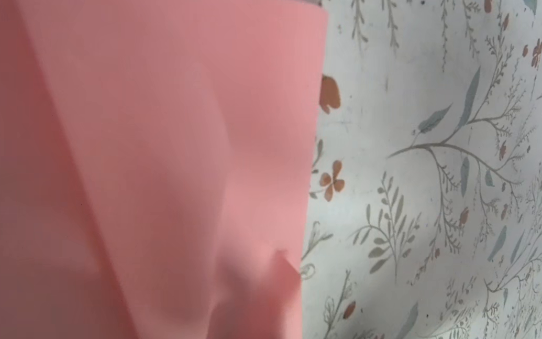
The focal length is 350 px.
Input: When you look at this picture and think about how far things are from the camera, which would you say is nearer, the spot at [299, 216] or the spot at [48, 226]?
Output: spot at [48, 226]
Input: How far is the spot at [361, 35] from where the picture was taken (metres)?
Output: 0.107
Input: Along the viewing direction, how far away is the spot at [388, 50] (metres)?
Output: 0.118
Input: Checking: how far is the spot at [321, 32] from my camera right now (metres)?
Output: 0.094
Input: Distance from camera to the spot at [213, 245]: does it exceed 0.04m?
Output: yes
